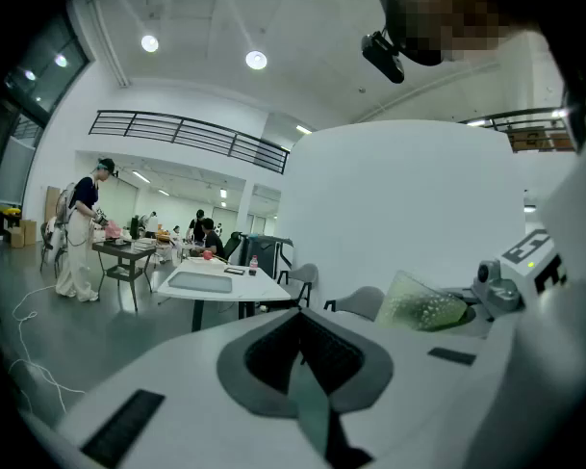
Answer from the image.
What's the depth to the spot at pixel x=232, y=143, in metres?
=> 3.32 metres.
Tell which is farther away: the spot at pixel x=356, y=273 or the spot at pixel x=315, y=138.
=> The spot at pixel x=315, y=138.
How far is the spot at pixel x=281, y=199 from where the picture was taken, in metres?
=> 3.63 metres.
Find which of the spot at pixel x=335, y=286 and the spot at pixel x=304, y=263 lies farther from the camera.
=> The spot at pixel x=304, y=263.
Where along the depth axis is the spot at pixel x=307, y=141, counting from the camera, in metres?
=> 3.02 metres.
